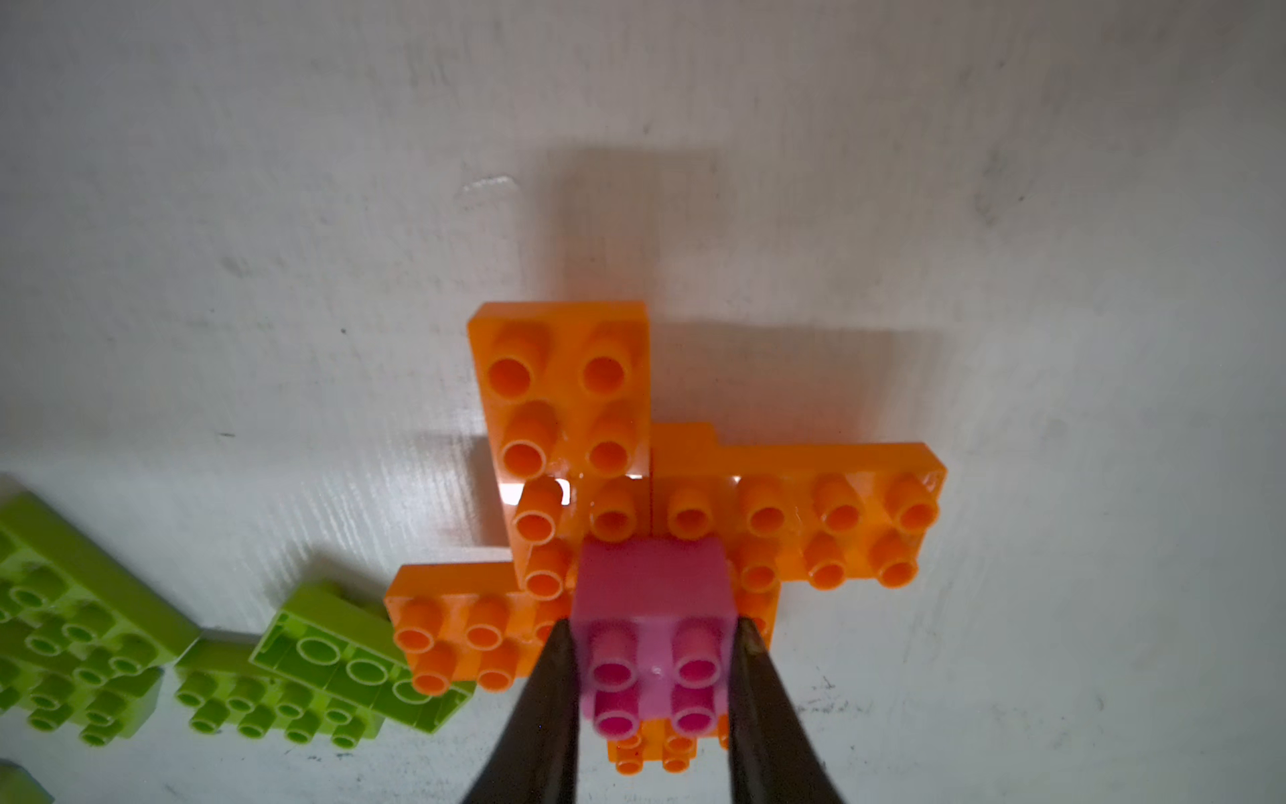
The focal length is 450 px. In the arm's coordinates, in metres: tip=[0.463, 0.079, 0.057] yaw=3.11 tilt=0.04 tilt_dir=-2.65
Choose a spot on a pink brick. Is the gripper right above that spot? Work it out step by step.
Pink brick: at (654, 577)
Going straight down, the gripper lands at: (655, 650)
Gap right in the picture ≈ 0.000 m
Gap up in the picture ≈ 0.014 m
Picture right, in the arm's axes = (cos(yaw), sin(yaw)) = (cos(3.11), sin(3.11)) = (-1.000, 0.032)
Picture up, in the arm's axes = (-sin(yaw), cos(yaw)) = (-0.032, -1.000)
Move = gap right * picture right + gap up * picture up = 0.000 * (-1.000, 0.032) + 0.014 * (-0.032, -1.000) = (0.000, -0.014) m
Target = tip + move = (0.463, 0.079) + (0.000, -0.014) = (0.463, 0.065) m
Length of the move = sqrt(0.000^2 + (-0.014)^2) = 0.014 m
Lined up (within 0.02 m)? 0.014 < 0.02, so yes
